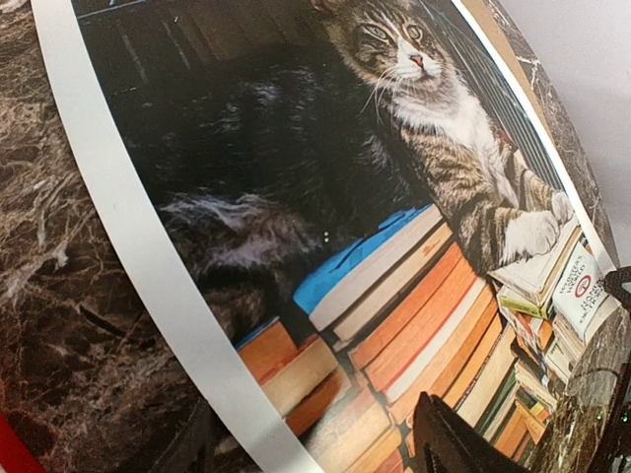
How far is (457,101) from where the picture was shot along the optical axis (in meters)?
0.178

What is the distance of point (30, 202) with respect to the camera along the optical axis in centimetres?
8.3

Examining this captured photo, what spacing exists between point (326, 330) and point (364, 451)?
0.176 ft

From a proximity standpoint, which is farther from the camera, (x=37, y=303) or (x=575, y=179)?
(x=575, y=179)

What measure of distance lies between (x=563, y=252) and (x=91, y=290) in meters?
0.289

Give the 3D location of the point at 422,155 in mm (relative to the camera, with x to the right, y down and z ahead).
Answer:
(56, -40, 154)

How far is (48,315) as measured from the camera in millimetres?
81

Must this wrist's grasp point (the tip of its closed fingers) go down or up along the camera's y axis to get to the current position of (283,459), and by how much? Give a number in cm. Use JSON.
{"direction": "down", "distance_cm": 2.4}

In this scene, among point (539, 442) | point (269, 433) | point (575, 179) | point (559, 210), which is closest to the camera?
point (269, 433)

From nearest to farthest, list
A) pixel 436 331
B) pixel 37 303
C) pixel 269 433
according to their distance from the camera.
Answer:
pixel 37 303 < pixel 269 433 < pixel 436 331

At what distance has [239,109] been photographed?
118 millimetres

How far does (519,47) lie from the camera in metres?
0.268

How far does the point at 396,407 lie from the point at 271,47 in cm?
16.0

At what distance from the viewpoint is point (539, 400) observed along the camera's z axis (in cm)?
16.9

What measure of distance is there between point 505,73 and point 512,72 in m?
0.015

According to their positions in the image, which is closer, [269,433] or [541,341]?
[269,433]

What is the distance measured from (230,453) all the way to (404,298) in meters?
0.090

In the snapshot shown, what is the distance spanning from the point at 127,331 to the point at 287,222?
6.5 centimetres

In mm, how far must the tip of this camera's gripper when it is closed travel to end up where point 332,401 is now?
22

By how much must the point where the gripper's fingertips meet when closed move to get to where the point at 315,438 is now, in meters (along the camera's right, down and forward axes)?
(0.001, 0.018, 0.015)

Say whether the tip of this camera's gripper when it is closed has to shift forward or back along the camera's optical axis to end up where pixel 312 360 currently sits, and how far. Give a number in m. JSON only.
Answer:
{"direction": "forward", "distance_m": 0.020}

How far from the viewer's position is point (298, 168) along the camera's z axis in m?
0.124

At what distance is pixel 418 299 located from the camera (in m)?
0.137

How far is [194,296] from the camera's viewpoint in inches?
3.98

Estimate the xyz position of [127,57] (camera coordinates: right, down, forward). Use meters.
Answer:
(-0.068, -0.068, 0.103)

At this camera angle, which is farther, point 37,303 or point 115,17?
point 115,17

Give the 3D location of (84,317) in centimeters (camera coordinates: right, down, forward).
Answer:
(-6.8, 2.4, 8.6)
